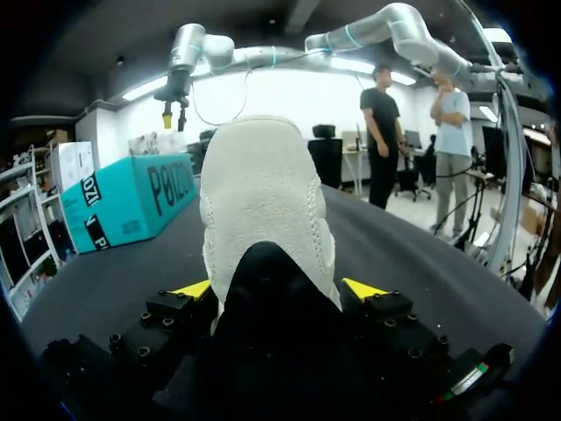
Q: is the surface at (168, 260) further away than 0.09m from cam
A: yes
